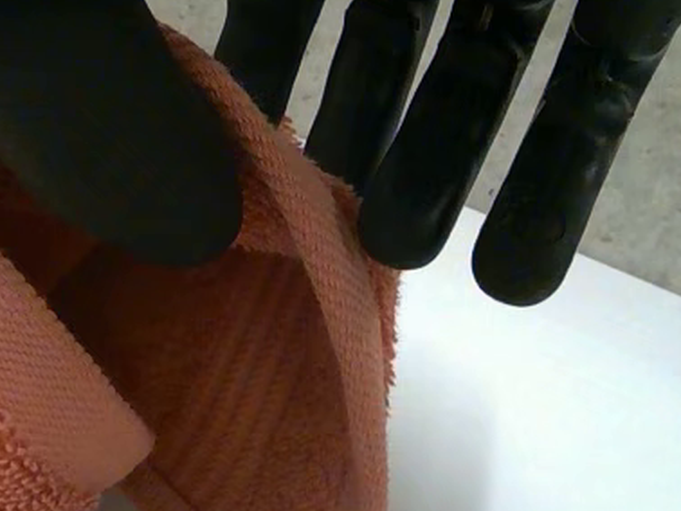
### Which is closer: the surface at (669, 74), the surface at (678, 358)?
the surface at (678, 358)

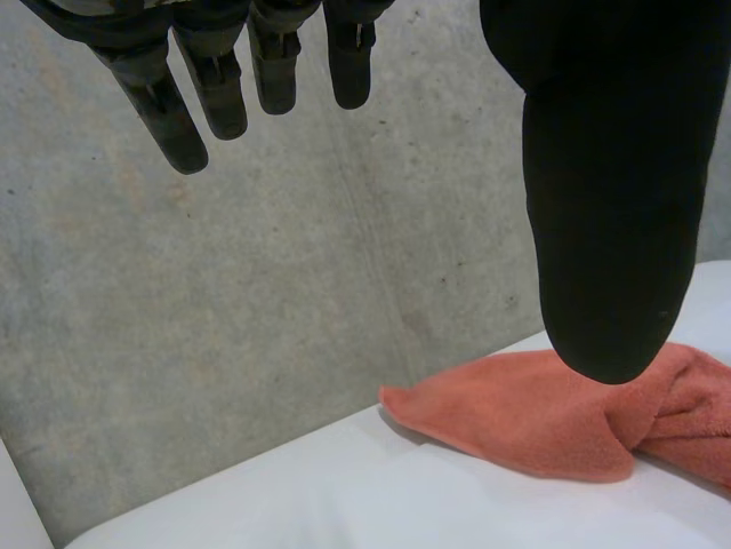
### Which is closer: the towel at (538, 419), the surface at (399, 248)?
the towel at (538, 419)

